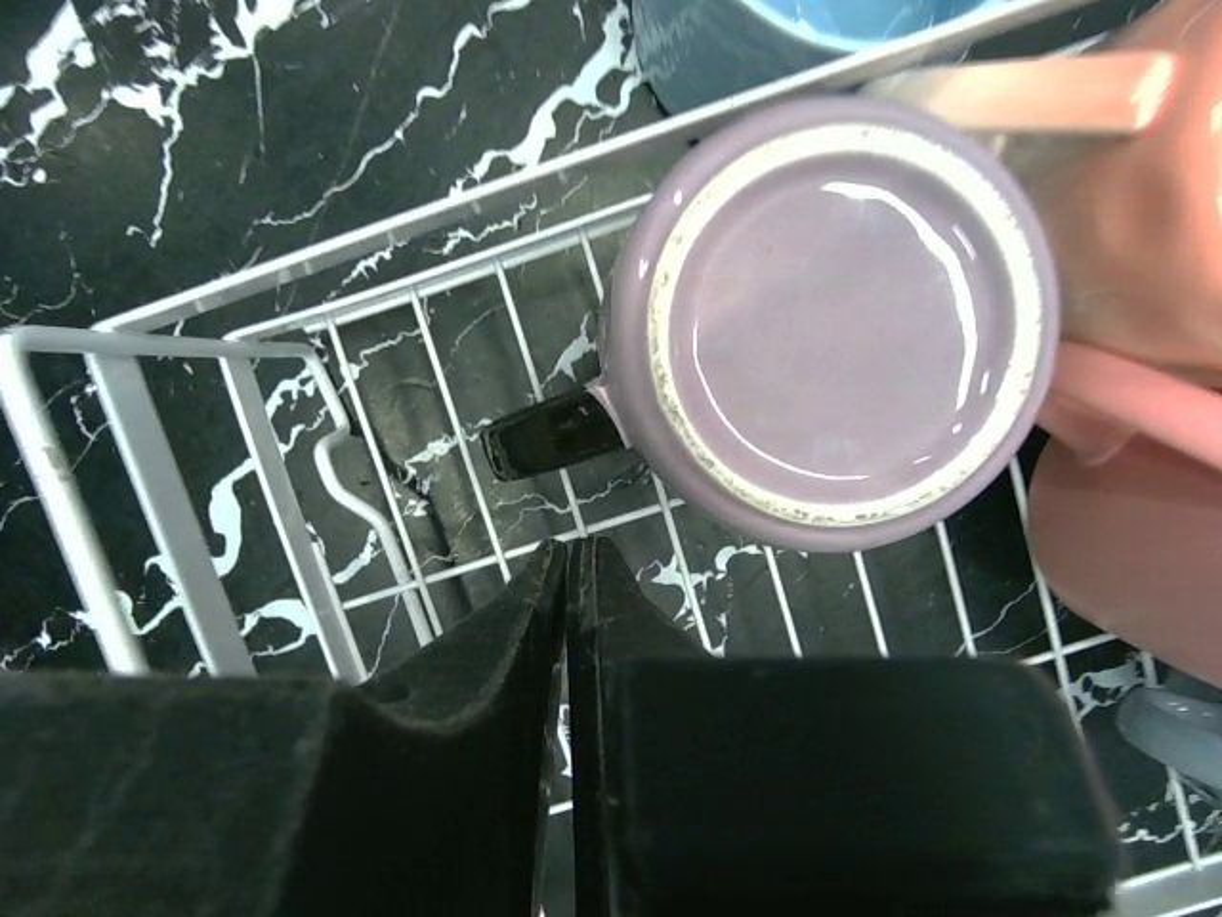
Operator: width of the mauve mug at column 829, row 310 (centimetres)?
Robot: Roughly 7.9 centimetres.
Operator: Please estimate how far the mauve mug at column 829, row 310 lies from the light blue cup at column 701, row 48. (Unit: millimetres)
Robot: Roughly 104 millimetres in a straight line.
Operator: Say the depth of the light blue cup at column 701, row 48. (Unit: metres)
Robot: Close to 0.196 metres.
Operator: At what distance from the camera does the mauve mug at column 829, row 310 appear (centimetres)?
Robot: Approximately 13.4 centimetres.
